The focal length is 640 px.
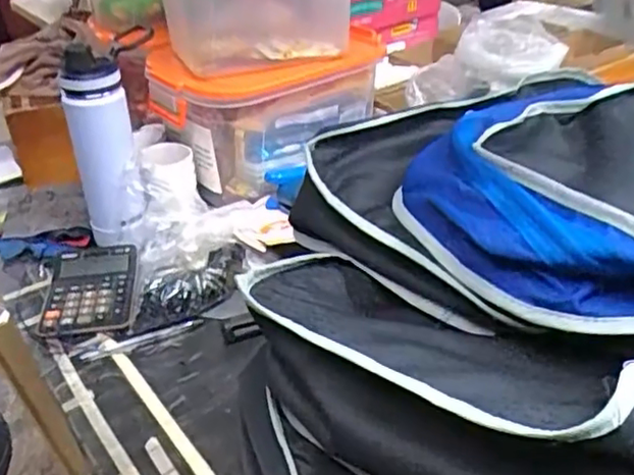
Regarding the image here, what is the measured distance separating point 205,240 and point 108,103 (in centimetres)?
20.7

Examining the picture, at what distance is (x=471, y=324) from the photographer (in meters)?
0.485

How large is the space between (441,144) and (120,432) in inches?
16.16

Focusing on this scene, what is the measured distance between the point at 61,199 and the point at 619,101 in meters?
0.762

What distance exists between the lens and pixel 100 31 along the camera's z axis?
43.26 inches

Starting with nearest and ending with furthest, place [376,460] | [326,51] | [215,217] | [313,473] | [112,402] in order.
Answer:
[376,460]
[313,473]
[112,402]
[215,217]
[326,51]

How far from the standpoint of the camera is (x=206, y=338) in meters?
0.716

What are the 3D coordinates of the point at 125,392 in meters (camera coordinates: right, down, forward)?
(-0.195, 0.159, 0.655)

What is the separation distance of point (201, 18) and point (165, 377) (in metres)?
0.490

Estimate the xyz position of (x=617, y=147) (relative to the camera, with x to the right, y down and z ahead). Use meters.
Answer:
(0.259, -0.078, 0.553)

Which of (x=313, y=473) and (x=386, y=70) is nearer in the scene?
(x=313, y=473)

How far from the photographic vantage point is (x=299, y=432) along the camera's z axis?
0.490m

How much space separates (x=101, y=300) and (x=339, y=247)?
0.342 metres

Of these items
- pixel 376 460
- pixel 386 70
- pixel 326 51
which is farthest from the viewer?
pixel 386 70

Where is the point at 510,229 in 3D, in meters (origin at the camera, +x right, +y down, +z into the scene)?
(0.135, -0.005, 0.447)

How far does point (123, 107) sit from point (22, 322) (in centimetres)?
29.2

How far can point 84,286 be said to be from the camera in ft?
2.582

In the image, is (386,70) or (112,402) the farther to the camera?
(386,70)

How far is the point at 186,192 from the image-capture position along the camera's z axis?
2.894ft

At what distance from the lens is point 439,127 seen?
0.640 meters

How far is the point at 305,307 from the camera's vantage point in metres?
0.475

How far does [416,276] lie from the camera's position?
0.513m

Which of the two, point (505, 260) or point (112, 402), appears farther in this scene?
point (112, 402)
